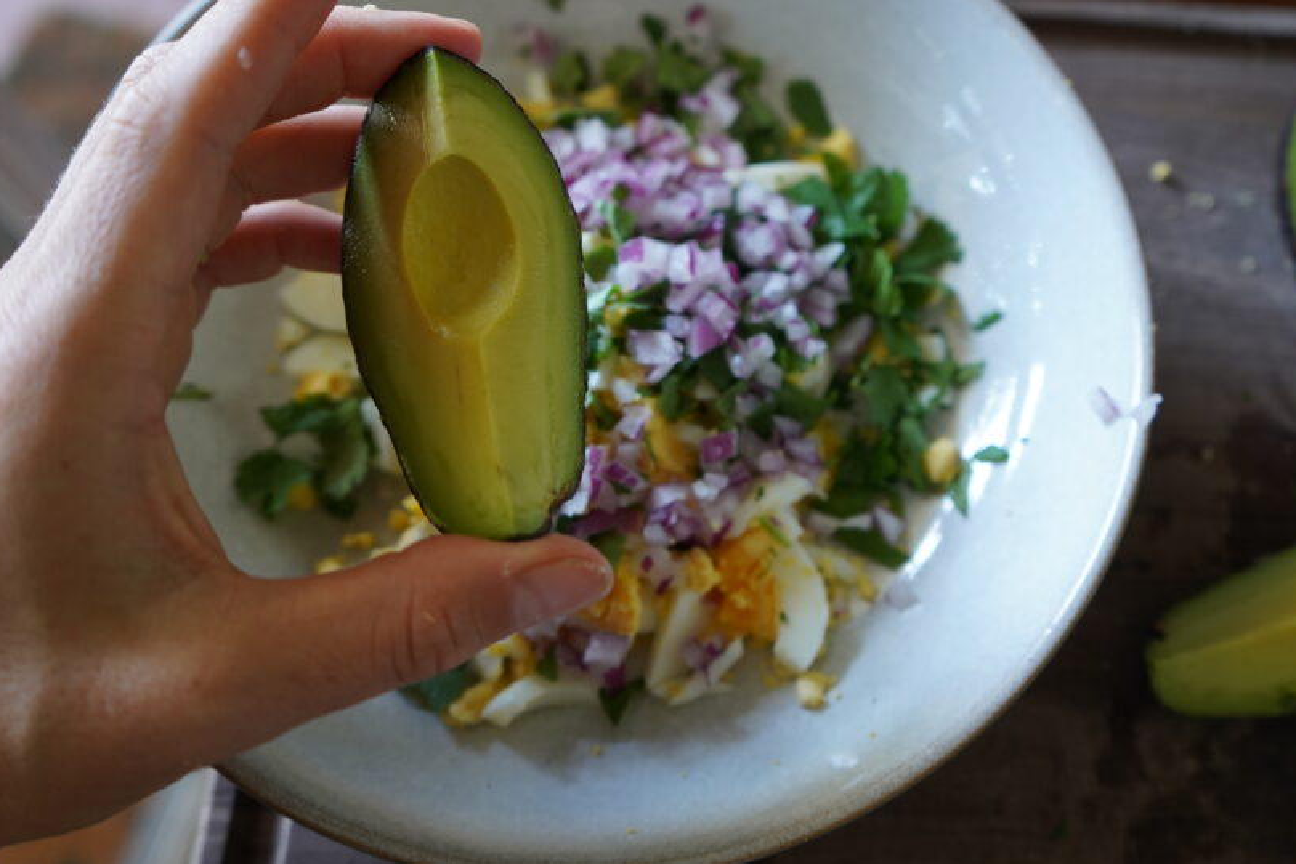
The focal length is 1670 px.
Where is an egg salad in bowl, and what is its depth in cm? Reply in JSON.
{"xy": [690, 383], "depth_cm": 42.0}
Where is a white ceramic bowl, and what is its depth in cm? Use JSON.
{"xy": [1027, 399], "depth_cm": 43.2}
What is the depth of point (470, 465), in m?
0.335
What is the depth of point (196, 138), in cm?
32.1
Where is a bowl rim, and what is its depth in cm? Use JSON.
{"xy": [1080, 584], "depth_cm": 38.9}
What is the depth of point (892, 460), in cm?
43.6
